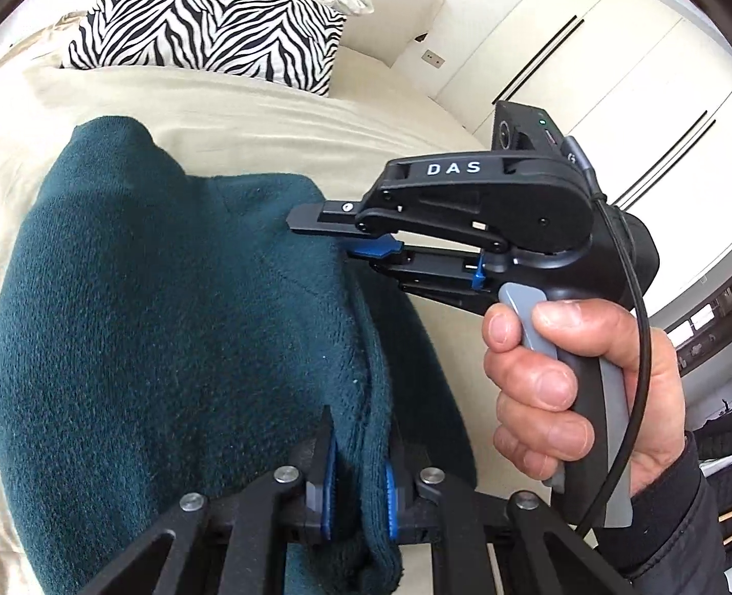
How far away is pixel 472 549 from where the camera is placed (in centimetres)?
4.9

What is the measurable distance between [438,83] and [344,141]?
2100mm

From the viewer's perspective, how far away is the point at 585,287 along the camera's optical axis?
0.116m

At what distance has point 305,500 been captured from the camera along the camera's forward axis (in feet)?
0.236

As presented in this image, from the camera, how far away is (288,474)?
0.079 m

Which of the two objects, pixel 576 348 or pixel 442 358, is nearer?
pixel 576 348

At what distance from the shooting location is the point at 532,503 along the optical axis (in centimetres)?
6.3

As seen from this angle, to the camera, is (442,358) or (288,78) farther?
(288,78)

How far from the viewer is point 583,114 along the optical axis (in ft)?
4.001

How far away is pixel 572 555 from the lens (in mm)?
41

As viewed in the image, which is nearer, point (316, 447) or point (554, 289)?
point (316, 447)

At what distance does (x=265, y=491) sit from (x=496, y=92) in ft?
7.478

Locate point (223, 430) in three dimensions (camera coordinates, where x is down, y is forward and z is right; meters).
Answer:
(0.059, 0.123, -0.065)

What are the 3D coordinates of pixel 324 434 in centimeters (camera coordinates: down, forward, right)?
(4.7, 10.0, -1.4)

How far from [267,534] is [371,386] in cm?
6.8

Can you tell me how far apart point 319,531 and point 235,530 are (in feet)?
0.071

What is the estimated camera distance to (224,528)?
5.9cm
